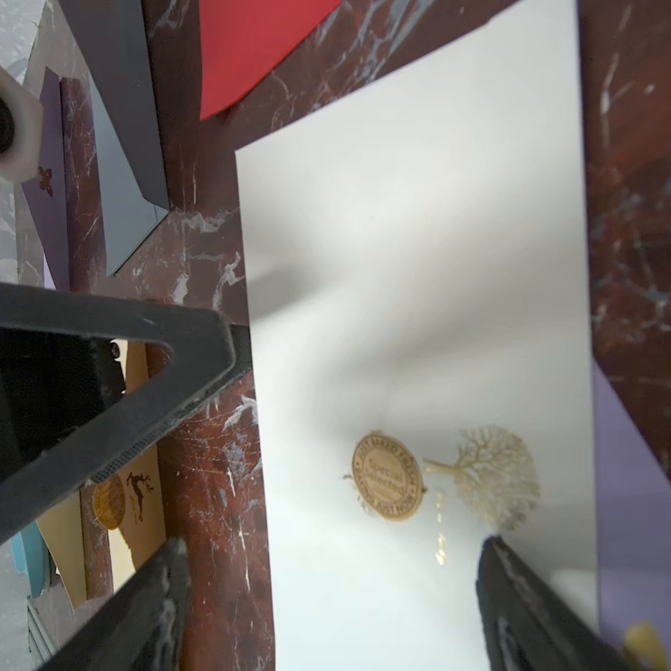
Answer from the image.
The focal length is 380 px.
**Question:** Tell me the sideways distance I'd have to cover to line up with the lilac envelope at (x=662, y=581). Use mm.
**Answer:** right: 65 mm

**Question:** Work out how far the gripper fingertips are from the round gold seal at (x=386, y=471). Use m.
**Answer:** 0.031 m

